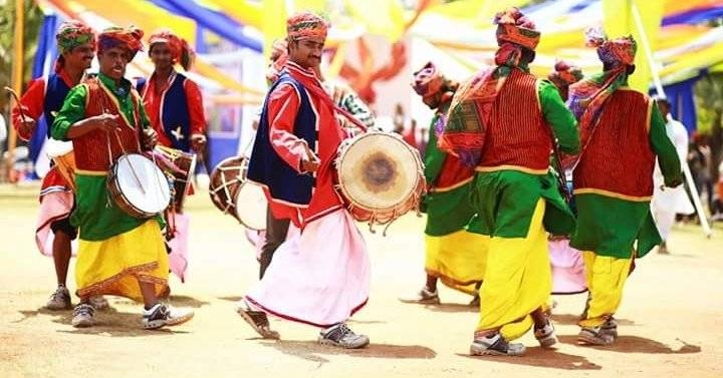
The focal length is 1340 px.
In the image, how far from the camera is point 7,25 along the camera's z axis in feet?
85.8

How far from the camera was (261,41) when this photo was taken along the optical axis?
19.6 meters

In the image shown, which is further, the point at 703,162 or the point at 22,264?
the point at 703,162

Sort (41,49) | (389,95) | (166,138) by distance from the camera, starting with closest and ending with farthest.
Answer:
(166,138)
(41,49)
(389,95)

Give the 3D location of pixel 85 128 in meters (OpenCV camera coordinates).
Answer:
(-1.54, -0.34, 7.49)

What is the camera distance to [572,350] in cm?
757

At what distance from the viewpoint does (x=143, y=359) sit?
22.1ft

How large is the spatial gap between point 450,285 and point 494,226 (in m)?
2.38

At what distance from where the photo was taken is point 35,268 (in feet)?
36.8

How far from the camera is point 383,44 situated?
101 feet

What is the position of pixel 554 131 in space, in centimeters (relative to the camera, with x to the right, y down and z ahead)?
(101, -30, 702)

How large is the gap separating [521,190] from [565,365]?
0.94m

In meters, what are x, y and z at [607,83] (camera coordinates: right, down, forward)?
(1.44, -0.62, 7.89)

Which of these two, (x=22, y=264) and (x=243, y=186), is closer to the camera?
(x=243, y=186)

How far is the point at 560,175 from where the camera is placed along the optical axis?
764 centimetres

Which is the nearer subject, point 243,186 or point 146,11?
point 243,186

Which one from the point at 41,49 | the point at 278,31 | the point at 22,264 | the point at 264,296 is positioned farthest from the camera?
the point at 41,49

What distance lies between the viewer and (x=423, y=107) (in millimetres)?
27172

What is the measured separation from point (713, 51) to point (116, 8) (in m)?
8.64

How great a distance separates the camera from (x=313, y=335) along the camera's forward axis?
7.79 meters

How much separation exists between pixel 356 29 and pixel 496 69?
49.5ft

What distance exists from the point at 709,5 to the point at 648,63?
385 centimetres

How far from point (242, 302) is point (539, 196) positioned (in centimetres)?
173
